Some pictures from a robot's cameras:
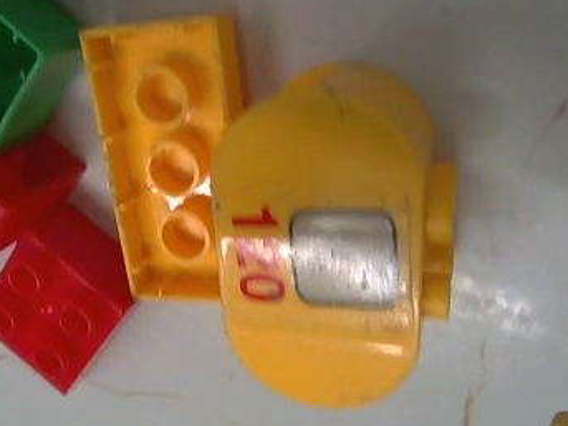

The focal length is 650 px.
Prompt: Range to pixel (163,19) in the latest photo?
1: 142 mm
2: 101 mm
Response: 1

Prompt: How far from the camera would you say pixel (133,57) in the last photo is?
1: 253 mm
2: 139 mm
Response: 2

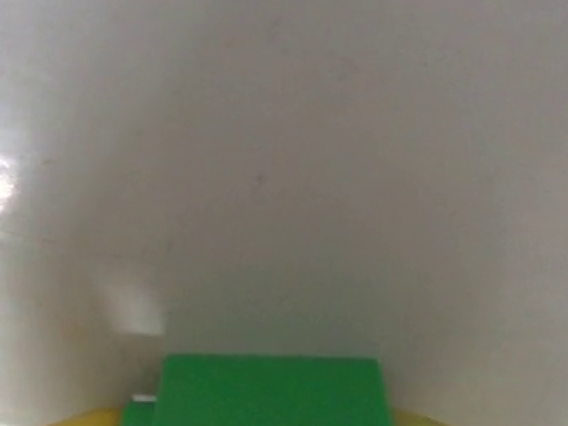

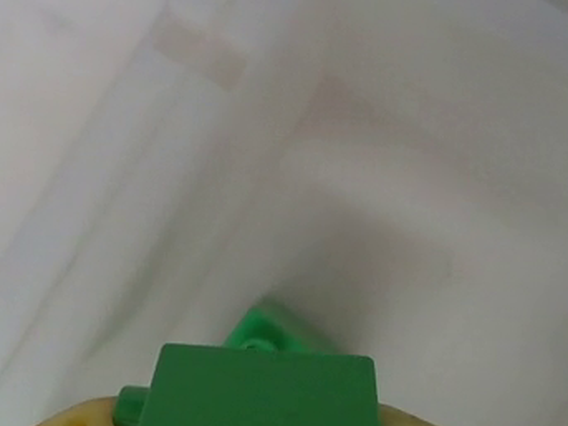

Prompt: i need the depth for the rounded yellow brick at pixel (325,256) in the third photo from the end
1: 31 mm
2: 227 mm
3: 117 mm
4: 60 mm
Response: 3

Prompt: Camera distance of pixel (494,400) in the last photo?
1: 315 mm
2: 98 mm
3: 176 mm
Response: 3

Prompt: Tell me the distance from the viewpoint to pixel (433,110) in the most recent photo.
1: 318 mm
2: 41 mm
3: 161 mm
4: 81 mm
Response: 3

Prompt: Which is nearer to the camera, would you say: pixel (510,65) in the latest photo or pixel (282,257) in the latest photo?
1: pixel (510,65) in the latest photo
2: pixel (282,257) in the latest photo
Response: 1

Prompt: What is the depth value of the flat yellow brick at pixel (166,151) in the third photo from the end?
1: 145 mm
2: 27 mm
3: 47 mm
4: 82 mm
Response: 1

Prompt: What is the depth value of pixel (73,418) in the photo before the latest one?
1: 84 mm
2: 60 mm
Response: 1

